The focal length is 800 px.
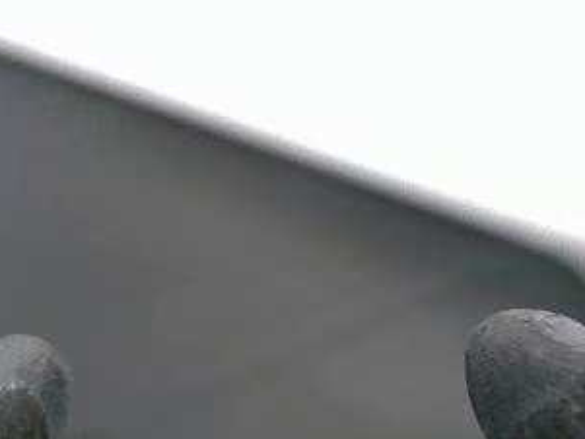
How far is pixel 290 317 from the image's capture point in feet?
0.724

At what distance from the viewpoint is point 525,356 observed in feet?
0.293

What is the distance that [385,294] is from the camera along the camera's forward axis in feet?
0.731

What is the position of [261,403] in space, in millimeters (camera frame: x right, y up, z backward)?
(-8, -48, -203)

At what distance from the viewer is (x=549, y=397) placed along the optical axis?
8.1 cm

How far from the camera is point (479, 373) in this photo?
99mm

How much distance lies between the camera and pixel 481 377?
0.098 meters

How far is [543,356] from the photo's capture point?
86 millimetres

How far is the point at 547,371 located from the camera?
0.084 meters

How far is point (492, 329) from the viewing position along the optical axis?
100 millimetres
